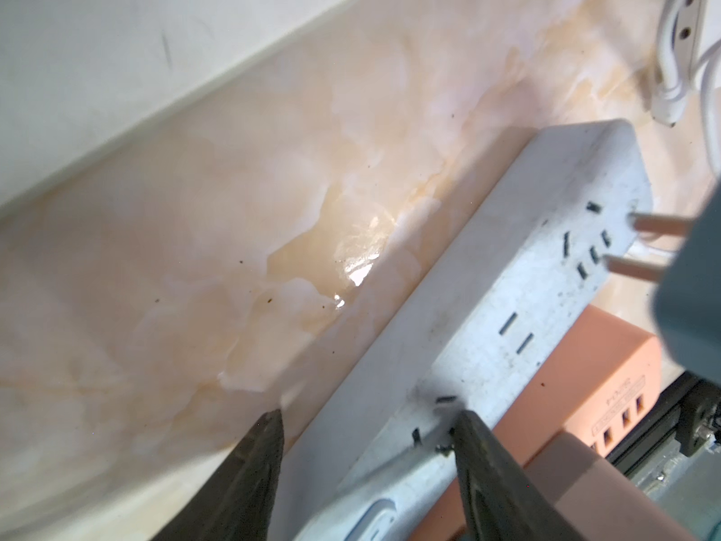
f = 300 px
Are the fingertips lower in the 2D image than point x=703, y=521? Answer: no
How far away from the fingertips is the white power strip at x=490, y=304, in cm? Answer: around 5.4 centimeters
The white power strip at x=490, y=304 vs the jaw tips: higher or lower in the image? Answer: higher
